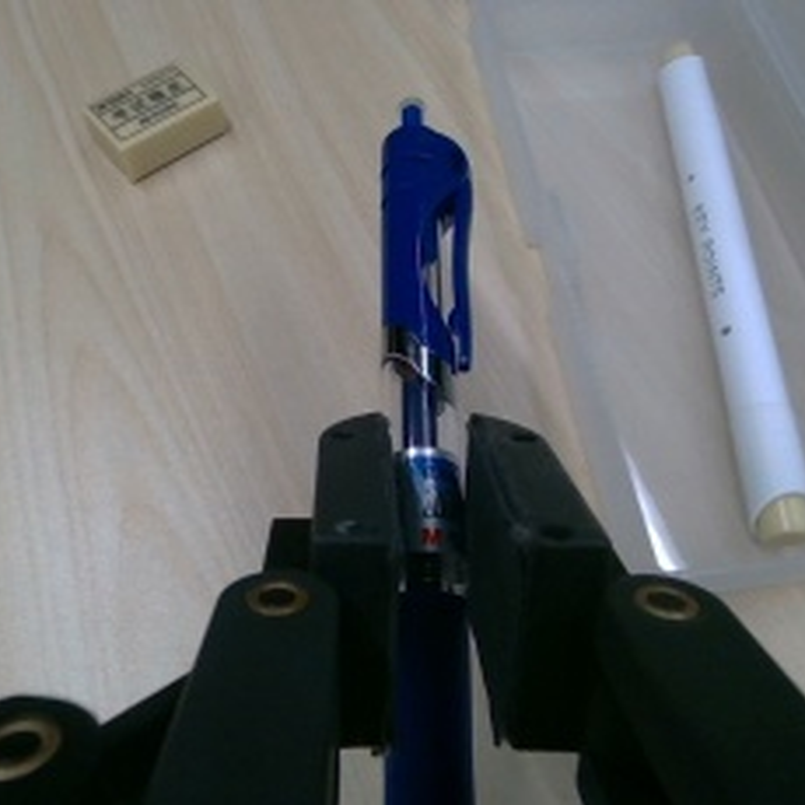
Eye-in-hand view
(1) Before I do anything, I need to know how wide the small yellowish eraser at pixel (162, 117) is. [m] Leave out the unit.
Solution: 0.023
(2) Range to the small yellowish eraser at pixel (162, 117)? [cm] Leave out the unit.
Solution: 20.5
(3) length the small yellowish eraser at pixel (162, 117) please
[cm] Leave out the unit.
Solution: 3.4
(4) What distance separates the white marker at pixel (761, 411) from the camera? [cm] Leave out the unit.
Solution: 16.1
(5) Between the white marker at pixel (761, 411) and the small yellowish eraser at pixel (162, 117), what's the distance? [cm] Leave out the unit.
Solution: 16.5
